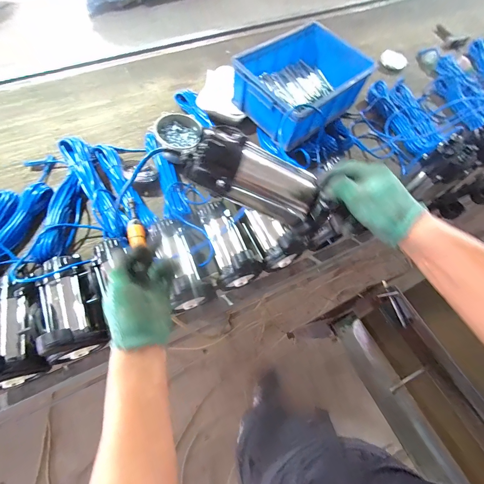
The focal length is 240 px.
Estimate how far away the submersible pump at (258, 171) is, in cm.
39.5
